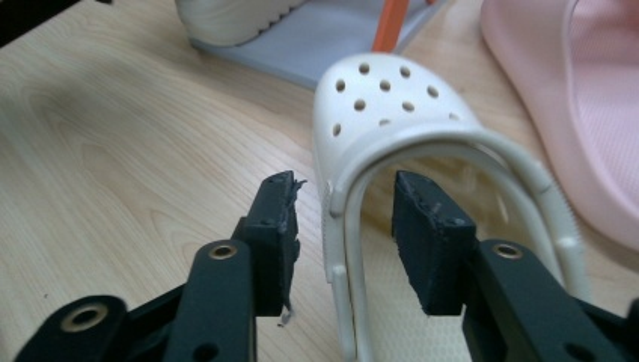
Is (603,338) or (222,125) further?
(222,125)

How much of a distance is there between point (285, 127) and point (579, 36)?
0.792 feet

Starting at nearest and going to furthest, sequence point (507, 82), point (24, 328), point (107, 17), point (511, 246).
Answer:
point (511, 246) < point (24, 328) < point (507, 82) < point (107, 17)

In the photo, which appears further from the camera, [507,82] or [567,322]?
[507,82]

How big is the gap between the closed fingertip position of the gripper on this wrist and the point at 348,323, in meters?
0.051

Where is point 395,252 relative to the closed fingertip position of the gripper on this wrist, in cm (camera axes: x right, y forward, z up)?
(3.7, 8.5, -3.7)

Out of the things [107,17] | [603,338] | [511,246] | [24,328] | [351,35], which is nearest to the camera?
[603,338]

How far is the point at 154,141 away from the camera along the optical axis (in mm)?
296

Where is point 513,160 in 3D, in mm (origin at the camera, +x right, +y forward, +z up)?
(65, 109, 7)

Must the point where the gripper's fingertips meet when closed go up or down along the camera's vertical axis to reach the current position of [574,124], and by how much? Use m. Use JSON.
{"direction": "up", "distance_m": 0.039}

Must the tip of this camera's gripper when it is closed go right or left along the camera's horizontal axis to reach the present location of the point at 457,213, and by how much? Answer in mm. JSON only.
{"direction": "right", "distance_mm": 24}

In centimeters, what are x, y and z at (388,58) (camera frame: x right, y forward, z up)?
(4.2, 19.8, 7.4)

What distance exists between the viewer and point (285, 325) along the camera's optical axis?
0.186 metres

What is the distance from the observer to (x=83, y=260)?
0.779 feet

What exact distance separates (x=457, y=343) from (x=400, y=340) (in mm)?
28

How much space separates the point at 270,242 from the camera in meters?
0.074

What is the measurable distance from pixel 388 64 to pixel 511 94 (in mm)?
120

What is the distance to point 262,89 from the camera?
30.8 centimetres

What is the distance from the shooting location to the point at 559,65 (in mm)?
205

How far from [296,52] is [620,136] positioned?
257 millimetres

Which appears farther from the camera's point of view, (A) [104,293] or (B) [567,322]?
(A) [104,293]

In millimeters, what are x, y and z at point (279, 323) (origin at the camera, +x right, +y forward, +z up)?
(-23, 188, -82)

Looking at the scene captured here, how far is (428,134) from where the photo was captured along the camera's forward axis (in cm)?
10.4

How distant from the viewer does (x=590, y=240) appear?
181 mm

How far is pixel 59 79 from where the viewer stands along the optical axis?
1.281 feet

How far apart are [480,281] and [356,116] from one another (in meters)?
0.117

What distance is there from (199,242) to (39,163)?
0.683ft
